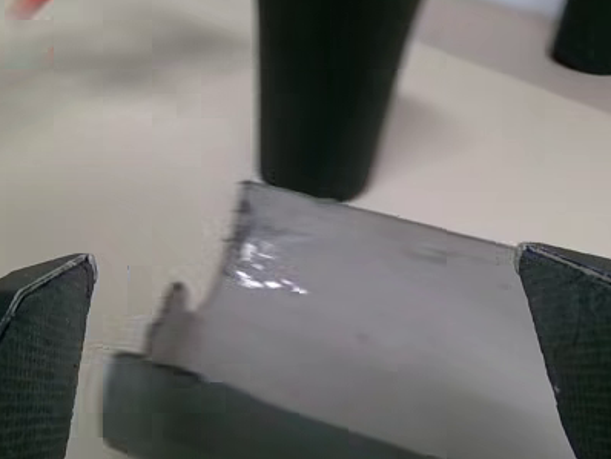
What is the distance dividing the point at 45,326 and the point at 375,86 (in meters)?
0.205

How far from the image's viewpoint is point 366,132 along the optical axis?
0.272 m

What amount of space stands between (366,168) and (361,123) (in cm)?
2.7

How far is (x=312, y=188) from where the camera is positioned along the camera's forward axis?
0.935 ft

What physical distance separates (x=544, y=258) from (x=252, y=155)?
234 mm

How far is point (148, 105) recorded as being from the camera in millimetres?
350

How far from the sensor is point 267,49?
25.8 cm

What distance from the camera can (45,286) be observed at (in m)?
0.078

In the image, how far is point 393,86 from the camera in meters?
0.270

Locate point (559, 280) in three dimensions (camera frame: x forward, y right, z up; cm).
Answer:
(9.4, 3.8, -0.8)

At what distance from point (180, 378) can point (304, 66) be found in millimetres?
150

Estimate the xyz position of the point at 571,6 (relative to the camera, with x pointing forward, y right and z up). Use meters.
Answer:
(0.493, 0.205, 0.173)

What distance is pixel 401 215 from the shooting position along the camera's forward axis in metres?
0.293

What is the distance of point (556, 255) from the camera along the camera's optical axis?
96 millimetres

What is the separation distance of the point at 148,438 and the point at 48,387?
87mm

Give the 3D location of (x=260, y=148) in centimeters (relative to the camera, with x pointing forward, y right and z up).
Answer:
(29.7, -2.2, 4.0)

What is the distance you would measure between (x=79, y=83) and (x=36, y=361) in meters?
0.326

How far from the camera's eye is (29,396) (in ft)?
0.230
